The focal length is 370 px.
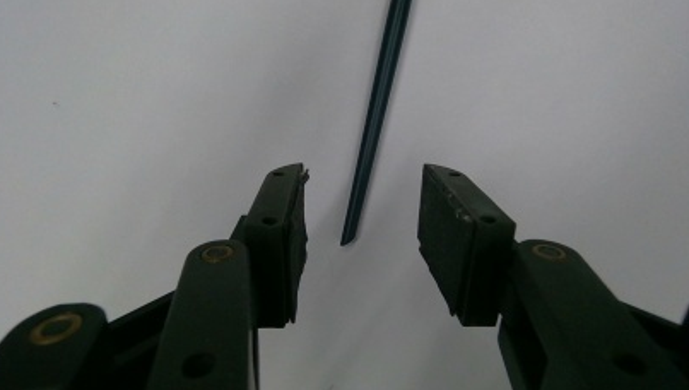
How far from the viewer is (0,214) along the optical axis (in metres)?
0.166

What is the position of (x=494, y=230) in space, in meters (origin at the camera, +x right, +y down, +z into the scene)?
(0.031, 0.007, 0.077)

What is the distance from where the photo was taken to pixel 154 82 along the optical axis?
15.8 centimetres

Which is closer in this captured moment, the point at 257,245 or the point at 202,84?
the point at 257,245

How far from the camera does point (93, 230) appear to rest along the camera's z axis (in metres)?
0.162

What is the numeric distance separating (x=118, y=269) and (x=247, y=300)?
0.433 feet

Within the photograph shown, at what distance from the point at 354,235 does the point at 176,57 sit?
0.107 meters

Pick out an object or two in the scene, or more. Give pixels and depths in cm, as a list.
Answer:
- paintbrush (371,130): 14.7 cm

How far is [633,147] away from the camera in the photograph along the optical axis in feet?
0.469

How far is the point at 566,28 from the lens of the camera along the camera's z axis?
0.471 feet

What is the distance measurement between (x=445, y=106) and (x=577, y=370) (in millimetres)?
116

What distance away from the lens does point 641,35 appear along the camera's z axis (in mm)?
141

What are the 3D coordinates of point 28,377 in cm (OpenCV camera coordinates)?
(-4.1, 2.4, 4.7)

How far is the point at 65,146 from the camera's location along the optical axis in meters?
0.162

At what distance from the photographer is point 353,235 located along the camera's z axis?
5.92 inches

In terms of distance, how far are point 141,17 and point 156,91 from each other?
0.032 meters

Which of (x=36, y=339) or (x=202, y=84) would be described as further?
(x=202, y=84)
